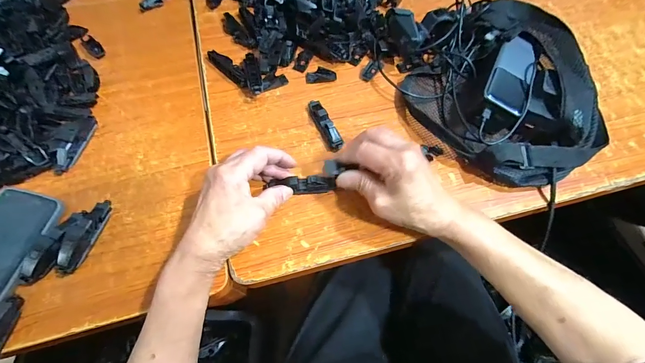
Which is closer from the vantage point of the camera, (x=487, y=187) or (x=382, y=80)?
(x=487, y=187)

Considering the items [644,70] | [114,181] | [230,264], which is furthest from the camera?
[644,70]

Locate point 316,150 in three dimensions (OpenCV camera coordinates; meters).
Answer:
(-0.008, -0.039, 0.399)

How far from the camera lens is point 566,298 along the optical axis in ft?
0.919

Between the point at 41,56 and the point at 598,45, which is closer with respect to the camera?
the point at 41,56

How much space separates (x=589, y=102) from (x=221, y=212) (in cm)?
44.7

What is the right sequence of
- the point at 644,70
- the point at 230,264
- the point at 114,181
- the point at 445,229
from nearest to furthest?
the point at 445,229
the point at 230,264
the point at 114,181
the point at 644,70

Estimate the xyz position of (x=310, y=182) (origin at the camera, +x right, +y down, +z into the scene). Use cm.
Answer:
(-1.4, 0.1, 36.3)

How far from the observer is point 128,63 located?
18.28 inches

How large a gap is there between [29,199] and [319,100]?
0.366 meters

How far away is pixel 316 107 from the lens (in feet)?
1.385

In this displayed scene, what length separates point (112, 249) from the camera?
34.2cm

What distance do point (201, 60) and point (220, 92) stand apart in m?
0.069

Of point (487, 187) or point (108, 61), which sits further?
point (108, 61)

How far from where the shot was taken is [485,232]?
304 mm

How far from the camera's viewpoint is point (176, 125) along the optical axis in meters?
0.417

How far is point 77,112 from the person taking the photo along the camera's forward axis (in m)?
0.412

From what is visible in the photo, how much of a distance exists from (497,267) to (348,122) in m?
0.238

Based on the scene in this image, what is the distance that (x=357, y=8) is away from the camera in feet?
1.527

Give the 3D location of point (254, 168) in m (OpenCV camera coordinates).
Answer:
(-0.068, -0.013, 0.315)

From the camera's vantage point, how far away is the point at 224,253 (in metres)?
0.298

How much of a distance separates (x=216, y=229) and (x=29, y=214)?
25.0 cm

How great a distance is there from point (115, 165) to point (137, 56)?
0.190 meters
